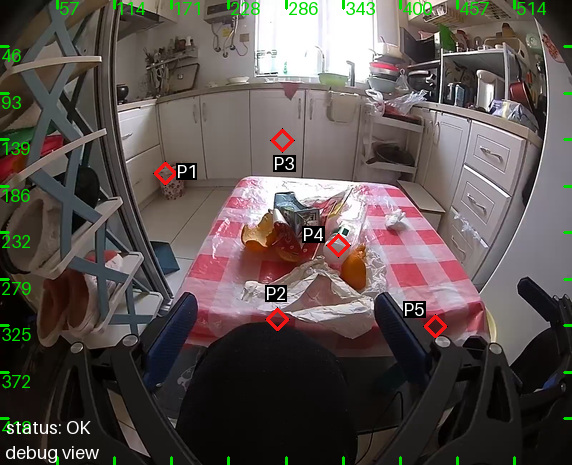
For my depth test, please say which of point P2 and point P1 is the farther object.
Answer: point P1
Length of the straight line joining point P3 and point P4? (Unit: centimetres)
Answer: approx. 127.1 cm
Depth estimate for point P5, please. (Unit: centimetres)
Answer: approx. 24.4 cm
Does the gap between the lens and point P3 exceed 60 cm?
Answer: yes
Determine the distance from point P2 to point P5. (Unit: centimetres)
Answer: approx. 22.9 cm
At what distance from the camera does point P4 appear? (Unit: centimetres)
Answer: approx. 32.3 cm
